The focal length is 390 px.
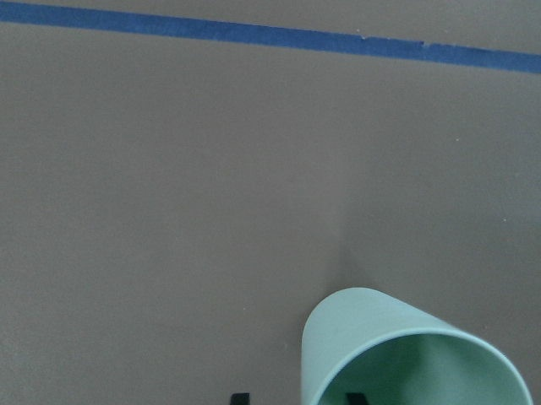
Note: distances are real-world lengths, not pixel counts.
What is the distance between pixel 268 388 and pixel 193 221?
3.81 inches

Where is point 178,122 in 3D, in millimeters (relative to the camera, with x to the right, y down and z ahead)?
(-46, -41, 195)

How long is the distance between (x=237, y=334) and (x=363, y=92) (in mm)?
140

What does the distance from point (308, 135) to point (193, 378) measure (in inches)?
5.50

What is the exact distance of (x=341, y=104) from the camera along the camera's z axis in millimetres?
197

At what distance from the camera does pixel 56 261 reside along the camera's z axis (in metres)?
0.198

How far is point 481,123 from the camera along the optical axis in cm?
20.1

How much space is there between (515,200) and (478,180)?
0.023 meters

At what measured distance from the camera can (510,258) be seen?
0.677ft

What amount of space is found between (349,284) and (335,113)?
8.8cm

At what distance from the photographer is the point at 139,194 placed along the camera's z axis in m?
0.197

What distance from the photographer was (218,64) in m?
0.194

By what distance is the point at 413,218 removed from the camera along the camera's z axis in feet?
0.665

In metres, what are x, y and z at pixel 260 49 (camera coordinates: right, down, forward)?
(-0.005, -0.077, 0.194)

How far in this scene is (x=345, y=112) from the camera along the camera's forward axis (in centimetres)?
19.7

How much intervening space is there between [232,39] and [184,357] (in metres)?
0.164

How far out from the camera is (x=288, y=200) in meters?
0.200

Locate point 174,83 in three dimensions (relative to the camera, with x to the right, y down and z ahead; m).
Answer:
(-0.047, -0.060, 0.193)
